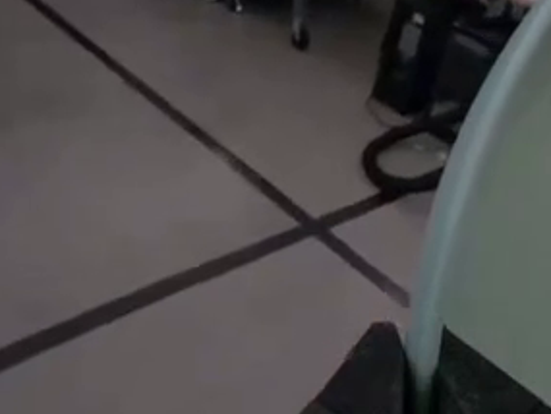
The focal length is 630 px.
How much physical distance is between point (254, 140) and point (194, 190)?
47.0 centimetres

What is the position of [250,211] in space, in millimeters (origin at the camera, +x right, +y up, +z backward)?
(-84, -21, -2337)

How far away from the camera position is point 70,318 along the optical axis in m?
1.81

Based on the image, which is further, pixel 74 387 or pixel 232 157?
pixel 232 157

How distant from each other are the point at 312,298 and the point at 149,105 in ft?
4.27

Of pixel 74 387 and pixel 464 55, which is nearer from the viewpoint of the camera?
pixel 74 387

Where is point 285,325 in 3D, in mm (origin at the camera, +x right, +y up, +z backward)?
(34, -360, -1885)

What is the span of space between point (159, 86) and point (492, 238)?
117.60 inches

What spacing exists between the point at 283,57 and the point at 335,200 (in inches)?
51.46

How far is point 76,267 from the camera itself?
1975 millimetres

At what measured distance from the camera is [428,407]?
0.278 feet

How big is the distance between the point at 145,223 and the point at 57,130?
655 mm

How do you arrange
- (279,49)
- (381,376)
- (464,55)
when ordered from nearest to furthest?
(381,376)
(464,55)
(279,49)

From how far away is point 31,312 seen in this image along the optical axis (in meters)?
1.81

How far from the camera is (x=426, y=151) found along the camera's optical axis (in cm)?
293.7

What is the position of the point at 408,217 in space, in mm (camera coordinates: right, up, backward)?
(533, -43, -2445)

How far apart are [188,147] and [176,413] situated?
128.5 cm

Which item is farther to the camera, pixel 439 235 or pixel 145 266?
pixel 145 266

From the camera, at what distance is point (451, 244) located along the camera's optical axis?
0.09 m

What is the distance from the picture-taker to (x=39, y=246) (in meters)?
2.03

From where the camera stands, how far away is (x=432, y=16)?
295.2cm

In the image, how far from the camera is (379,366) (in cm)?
8.4

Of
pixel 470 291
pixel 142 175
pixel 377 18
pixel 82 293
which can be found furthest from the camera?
pixel 377 18
